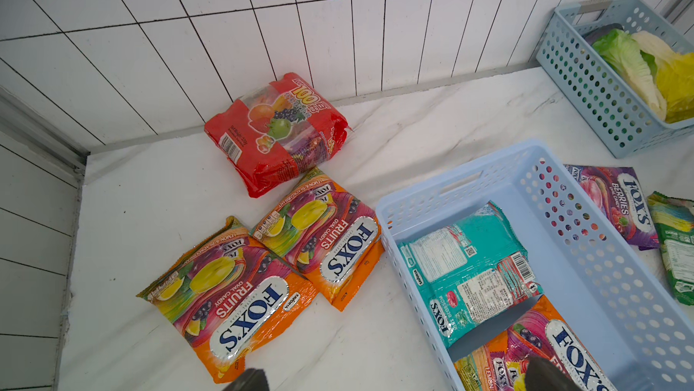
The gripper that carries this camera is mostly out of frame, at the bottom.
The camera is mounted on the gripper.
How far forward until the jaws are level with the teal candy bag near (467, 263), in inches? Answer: I'd say 8 inches.
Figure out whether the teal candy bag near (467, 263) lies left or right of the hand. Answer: For the teal candy bag near (467, 263), it's right.
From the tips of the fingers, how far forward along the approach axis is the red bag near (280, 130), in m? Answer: Something like 0.31 meters.
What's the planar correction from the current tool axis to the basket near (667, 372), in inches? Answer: The sideways and vertical offset from the gripper's axis to the basket near (667, 372) is 13 inches to the right and 7 inches down.
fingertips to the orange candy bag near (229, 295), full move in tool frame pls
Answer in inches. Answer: Measured from the fingertips in the end effector's frame, the orange candy bag near (229, 295) lies 7 inches to the left, 4 inches down and 7 inches forward.
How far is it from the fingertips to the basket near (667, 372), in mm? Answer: The fingertips are 391 millimeters from the basket near (667, 372).
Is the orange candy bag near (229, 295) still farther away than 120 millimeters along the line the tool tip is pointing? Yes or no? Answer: yes
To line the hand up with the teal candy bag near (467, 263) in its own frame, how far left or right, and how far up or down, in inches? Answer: The alignment correction needed for the teal candy bag near (467, 263) in the gripper frame is 4 inches to the right and 4 inches down.
